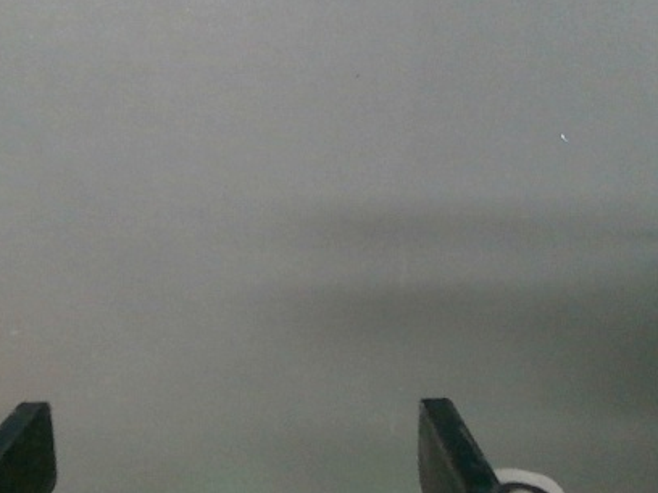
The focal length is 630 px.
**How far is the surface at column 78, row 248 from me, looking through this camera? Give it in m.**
approx. 0.572m

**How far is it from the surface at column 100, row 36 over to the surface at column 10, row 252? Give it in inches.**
approx. 8.7in

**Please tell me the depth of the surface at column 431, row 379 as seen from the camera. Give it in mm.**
approx. 632mm

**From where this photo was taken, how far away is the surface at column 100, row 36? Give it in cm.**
approx. 51.4cm

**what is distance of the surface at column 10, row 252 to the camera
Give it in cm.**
approx. 56.9cm

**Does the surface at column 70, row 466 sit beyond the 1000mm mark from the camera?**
no

